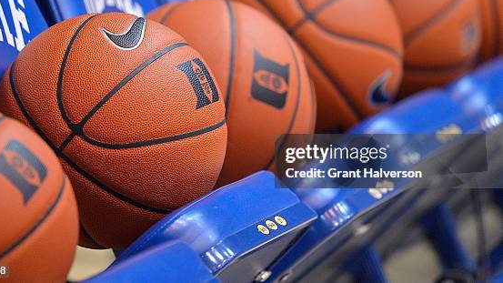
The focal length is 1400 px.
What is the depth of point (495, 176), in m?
1.991
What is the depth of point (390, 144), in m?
1.639
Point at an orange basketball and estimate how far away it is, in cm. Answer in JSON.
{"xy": [120, 118], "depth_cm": 141.9}
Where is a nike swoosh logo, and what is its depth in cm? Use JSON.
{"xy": [128, 35], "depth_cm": 146.4}
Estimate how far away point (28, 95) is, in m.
1.427
